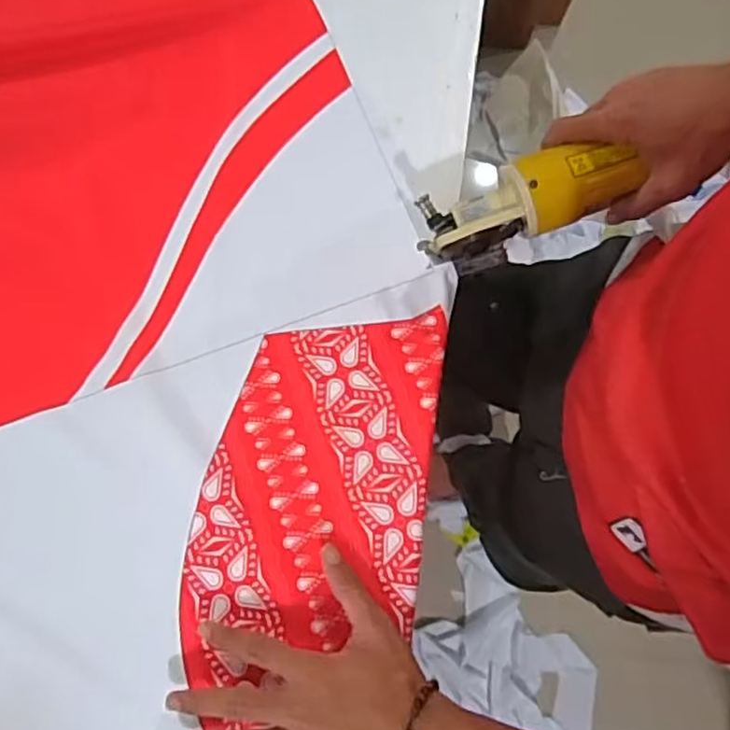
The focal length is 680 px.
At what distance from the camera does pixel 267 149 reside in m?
0.588

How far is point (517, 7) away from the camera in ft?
4.711

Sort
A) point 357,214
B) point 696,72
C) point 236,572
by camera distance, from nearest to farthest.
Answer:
1. point 696,72
2. point 236,572
3. point 357,214

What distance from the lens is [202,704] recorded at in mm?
498

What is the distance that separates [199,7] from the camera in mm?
612

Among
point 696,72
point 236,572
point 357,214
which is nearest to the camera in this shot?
point 696,72

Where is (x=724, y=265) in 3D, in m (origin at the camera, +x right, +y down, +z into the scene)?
(0.184, -0.054, 0.361)

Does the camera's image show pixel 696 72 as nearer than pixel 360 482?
Yes

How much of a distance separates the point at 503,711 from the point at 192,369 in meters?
0.988

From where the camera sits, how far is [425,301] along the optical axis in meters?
0.578

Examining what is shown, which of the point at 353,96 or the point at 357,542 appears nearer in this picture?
the point at 357,542

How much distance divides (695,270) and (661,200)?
0.130 metres

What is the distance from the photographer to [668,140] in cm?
46.7

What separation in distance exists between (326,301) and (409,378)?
0.094 meters

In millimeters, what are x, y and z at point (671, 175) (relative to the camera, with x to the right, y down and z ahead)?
(213, -136, 481)

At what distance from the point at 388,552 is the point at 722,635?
0.218 meters

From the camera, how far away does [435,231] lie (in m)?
0.520

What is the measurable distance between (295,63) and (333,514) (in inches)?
15.94

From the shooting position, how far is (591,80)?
1.524 meters

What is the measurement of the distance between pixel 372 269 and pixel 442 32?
24.6 cm

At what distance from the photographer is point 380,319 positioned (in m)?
0.575

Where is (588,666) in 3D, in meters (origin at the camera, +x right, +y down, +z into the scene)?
(0.379, 0.511, 1.288)
